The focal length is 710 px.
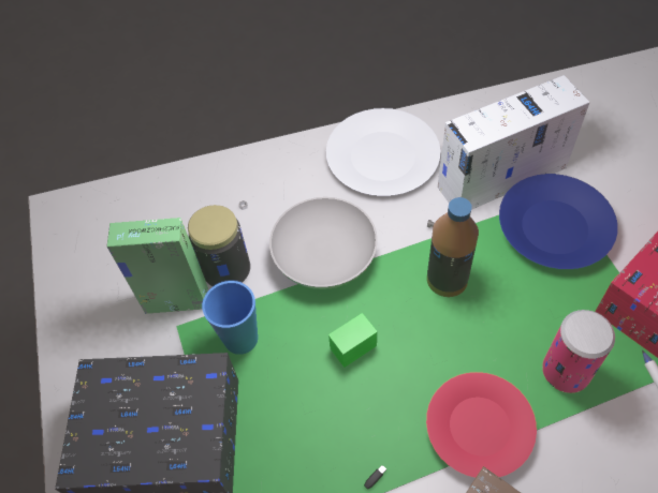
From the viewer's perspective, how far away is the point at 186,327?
103.3cm

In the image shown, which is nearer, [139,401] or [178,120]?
[139,401]

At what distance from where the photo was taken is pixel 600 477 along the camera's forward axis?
2.914ft

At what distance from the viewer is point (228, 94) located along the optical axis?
2605 millimetres

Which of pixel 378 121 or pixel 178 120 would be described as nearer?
pixel 378 121

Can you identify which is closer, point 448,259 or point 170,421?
point 170,421

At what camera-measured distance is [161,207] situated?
1158 millimetres

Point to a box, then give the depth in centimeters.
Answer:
(151, 430), 85.6 centimeters

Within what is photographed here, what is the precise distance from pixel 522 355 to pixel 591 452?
15.4cm

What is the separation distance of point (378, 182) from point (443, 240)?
25.4 centimetres

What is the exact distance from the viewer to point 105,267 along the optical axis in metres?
1.10

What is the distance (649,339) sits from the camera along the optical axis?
954 mm

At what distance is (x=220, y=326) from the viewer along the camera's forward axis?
91.3 cm

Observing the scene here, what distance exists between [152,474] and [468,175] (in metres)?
0.59

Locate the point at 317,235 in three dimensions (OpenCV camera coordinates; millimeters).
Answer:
(-18, -18, 1104)

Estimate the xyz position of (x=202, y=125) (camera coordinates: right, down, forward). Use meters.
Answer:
(-0.449, -0.429, 2.526)

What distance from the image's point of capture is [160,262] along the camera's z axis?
0.94 meters

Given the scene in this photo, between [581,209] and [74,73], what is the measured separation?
218.1 cm

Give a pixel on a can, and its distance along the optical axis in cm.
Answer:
(578, 350), 85.2 cm

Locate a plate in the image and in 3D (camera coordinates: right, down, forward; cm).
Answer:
(481, 424), at (20.1, 23.5, 92.7)
